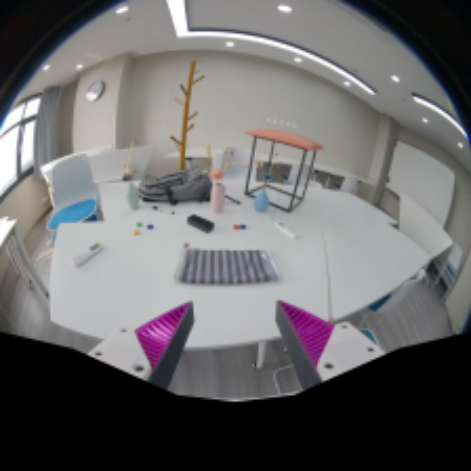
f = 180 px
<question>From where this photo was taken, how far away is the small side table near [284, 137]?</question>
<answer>Around 34.9in.</answer>
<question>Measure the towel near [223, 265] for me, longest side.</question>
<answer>Around 13.7in.</answer>
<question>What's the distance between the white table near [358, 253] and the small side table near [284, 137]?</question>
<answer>Around 29.6in.</answer>
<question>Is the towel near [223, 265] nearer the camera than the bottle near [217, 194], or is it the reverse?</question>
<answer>The towel.</answer>
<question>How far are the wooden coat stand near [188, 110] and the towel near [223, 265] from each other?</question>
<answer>Around 51.7in.</answer>
